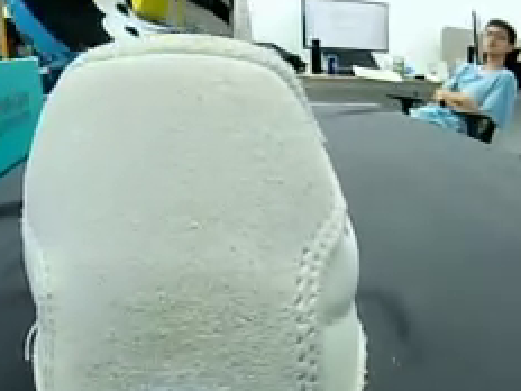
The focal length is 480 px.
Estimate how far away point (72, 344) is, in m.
0.07
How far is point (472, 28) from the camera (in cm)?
274.0
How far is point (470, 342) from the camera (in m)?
0.19
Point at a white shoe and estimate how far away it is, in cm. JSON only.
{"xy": [192, 248], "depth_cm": 7.2}
